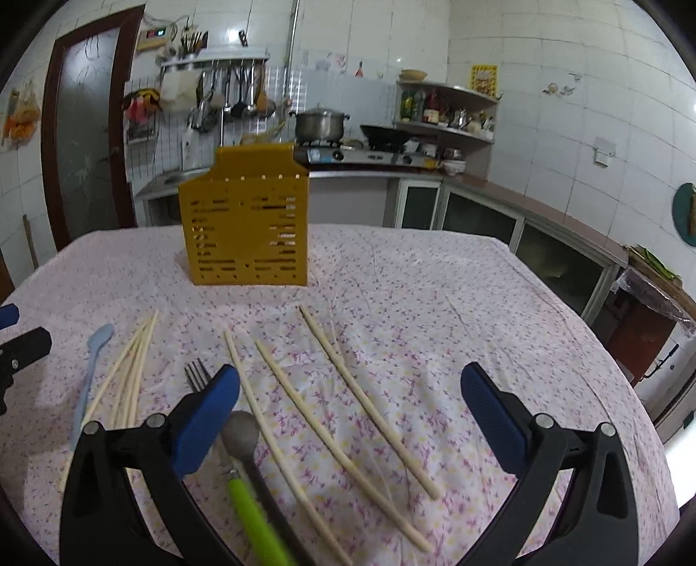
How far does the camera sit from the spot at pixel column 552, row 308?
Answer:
30.9 cm.
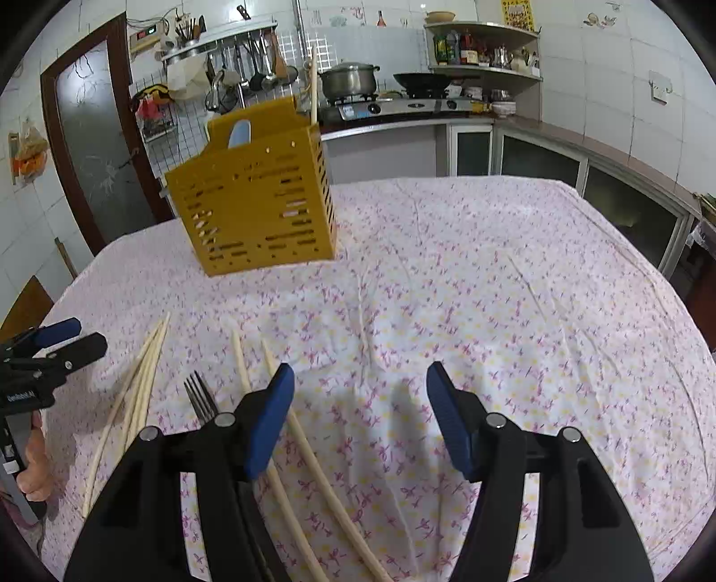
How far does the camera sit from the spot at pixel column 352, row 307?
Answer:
21.4 cm.
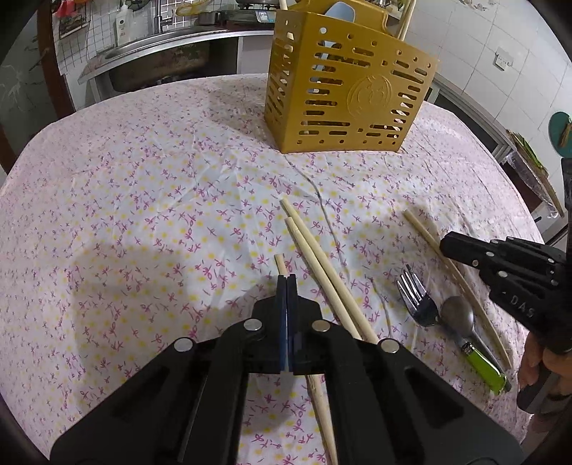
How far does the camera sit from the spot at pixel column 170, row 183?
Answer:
15.7 cm.
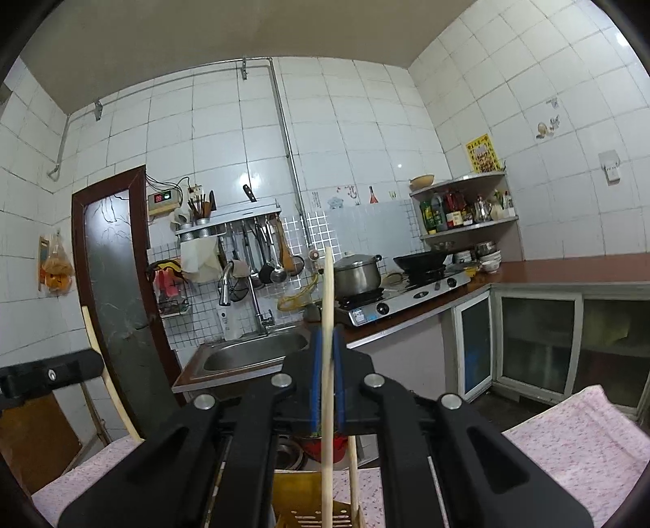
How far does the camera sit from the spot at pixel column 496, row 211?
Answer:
133.2 cm.
